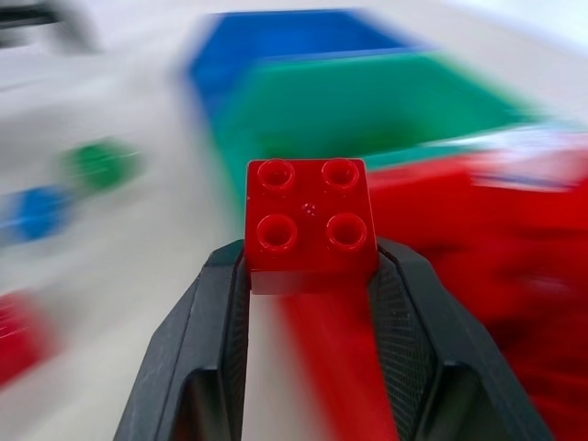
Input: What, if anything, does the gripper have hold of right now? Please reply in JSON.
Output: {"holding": true, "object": "red block with four round studs"}
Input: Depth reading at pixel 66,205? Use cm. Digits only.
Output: 24.1
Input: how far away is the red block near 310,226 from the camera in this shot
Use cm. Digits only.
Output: 8.9
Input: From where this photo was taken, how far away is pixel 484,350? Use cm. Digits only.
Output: 5.8
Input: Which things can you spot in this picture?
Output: I can see a red studded block, two dark gripper fingers, blue, green and red containers, and a few small coloured pieces on a pale surface.
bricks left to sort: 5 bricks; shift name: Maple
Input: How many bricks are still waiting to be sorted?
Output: There are 5 bricks left to sort.
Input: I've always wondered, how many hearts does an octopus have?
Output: An octopus has three hearts.
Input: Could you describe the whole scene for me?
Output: Two dark gripper fingers hold a red studded block in sharp focus at the centre. Behind it, out of focus, blue, green and red containers stand in a row on a pale surface. A few small blurry green, blue and red pieces lie off to the left.
